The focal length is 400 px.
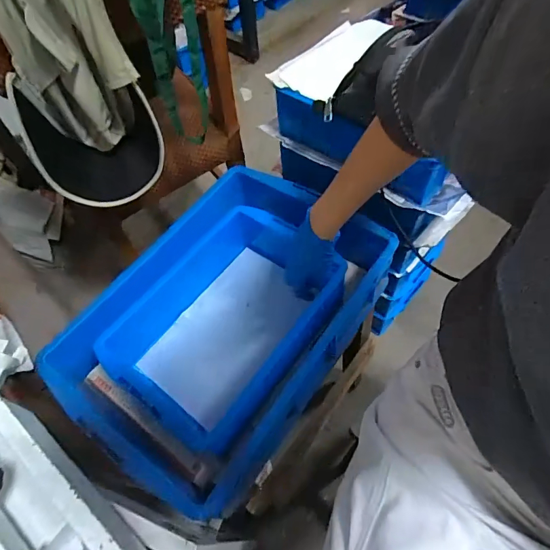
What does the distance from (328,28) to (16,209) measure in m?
1.849

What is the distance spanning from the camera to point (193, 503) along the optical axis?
0.526 metres

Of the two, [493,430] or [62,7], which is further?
[62,7]

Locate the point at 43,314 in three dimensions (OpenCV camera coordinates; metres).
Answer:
(-0.434, 0.075, 0.749)

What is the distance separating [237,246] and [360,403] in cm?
55.6

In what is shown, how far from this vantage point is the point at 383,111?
37.9 cm

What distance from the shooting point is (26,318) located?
0.722m

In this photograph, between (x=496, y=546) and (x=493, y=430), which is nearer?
(x=493, y=430)

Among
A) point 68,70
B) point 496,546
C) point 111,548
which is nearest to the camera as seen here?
point 111,548

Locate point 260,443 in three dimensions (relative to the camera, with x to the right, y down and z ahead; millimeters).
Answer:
(-22, 250, 594)

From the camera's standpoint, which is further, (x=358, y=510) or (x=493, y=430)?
(x=358, y=510)

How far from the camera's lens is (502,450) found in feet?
1.073

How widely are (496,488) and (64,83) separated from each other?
0.742 meters

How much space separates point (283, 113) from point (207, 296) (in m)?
0.371

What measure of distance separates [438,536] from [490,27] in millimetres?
389

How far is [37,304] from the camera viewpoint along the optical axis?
752 millimetres

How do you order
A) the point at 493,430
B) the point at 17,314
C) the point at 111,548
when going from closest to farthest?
the point at 111,548
the point at 493,430
the point at 17,314

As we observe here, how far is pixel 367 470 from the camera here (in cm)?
41.9

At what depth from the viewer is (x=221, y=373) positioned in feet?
2.129

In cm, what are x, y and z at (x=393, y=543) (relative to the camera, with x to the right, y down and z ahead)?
(10.5, 23.7, 35.2)

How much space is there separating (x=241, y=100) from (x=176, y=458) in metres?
1.637

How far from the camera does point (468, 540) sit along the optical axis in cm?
35.7

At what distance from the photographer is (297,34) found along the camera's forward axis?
7.011 feet
